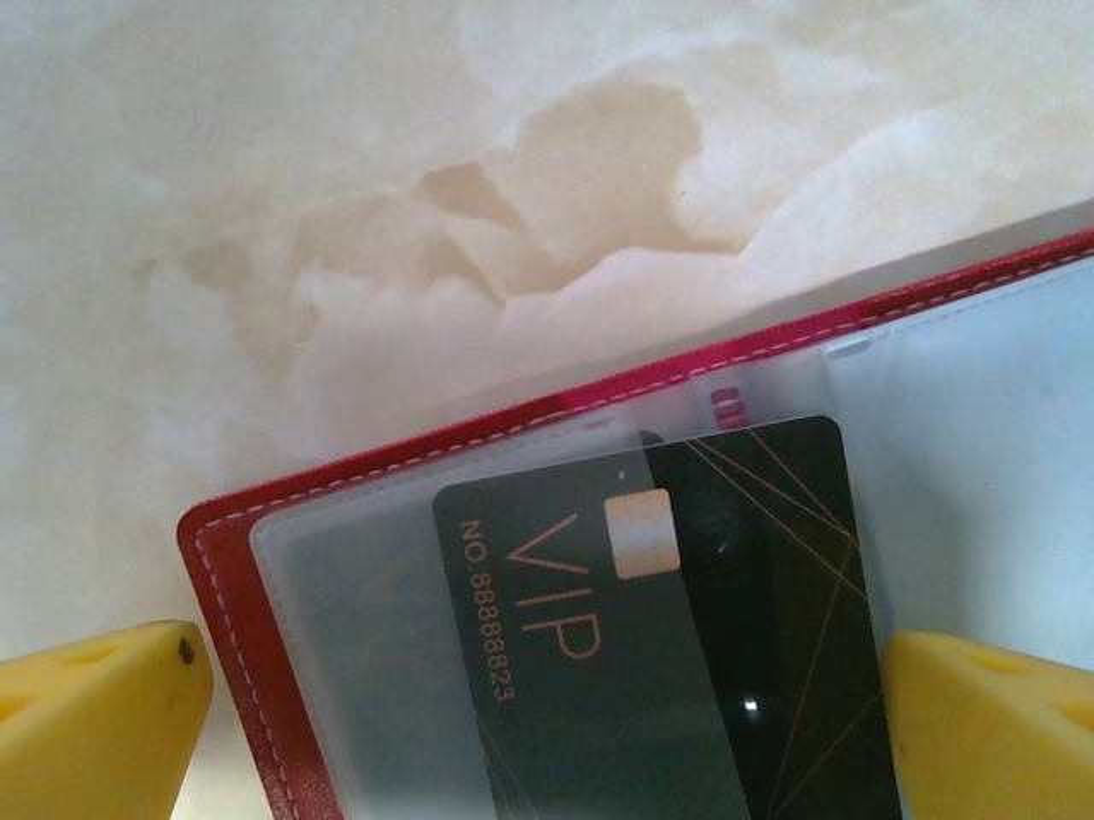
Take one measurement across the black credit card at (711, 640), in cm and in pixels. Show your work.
Physical size ≈ 5.4 cm
Edges: (468, 680), (866, 615)
Size in the image = √((866 - 468)² + (680 - 615)²) = 403 px
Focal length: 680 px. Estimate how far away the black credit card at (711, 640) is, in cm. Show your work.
Depth = focal length × physical size / size in the image = 680 × 5.4 / 403 = 9.1 cm
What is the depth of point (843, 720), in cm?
8.8
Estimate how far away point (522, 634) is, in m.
0.09
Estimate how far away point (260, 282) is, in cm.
9.7
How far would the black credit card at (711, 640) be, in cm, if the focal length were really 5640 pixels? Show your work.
Depth = focal length × physical size / size in the image = 5640 × 5.4 / 403 = 75.6 cm
